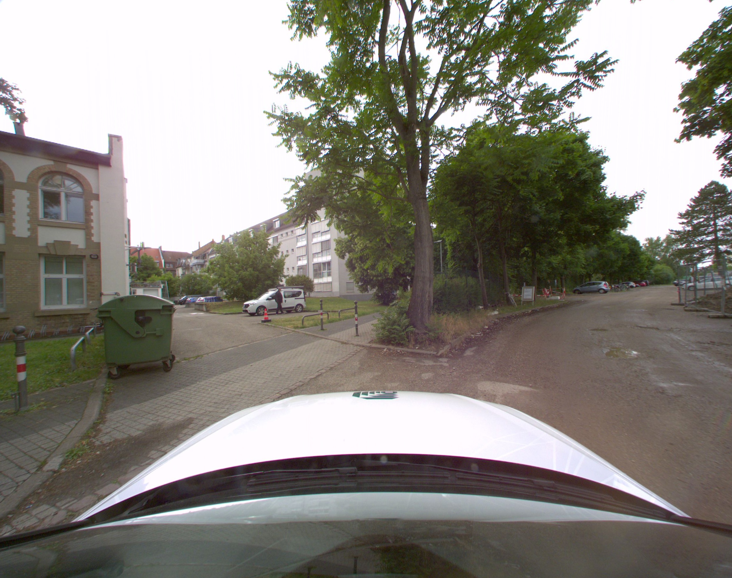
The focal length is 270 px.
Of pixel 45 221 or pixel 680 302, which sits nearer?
pixel 45 221

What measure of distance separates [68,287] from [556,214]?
901 inches

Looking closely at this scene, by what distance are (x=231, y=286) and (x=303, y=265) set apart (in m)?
17.8

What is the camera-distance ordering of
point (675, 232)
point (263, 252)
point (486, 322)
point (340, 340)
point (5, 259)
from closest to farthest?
point (340, 340), point (486, 322), point (5, 259), point (263, 252), point (675, 232)

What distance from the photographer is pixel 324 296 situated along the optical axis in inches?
1611

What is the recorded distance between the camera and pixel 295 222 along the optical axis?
843cm

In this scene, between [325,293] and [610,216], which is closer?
[610,216]

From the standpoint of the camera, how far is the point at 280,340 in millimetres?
8163

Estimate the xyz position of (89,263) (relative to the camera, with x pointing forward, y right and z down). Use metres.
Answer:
(12.24, -12.11, -1.11)

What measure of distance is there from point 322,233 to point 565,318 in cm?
3538

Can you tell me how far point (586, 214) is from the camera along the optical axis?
624 inches

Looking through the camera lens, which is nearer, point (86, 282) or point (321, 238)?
point (86, 282)

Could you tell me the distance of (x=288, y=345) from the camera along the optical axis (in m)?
7.39

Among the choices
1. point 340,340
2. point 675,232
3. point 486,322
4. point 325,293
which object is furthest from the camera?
point 675,232

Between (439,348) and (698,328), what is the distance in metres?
7.59

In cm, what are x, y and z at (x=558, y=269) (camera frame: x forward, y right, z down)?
(3080, 2193, -217)

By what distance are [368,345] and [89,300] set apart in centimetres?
1324

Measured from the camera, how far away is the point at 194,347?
24.9 feet

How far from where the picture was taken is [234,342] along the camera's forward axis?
8.16 m

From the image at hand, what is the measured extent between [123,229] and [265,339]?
33.4ft

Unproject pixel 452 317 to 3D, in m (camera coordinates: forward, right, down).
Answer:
(7.80, 2.48, 0.79)

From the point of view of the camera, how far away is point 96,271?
12.4m

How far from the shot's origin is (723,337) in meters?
6.28
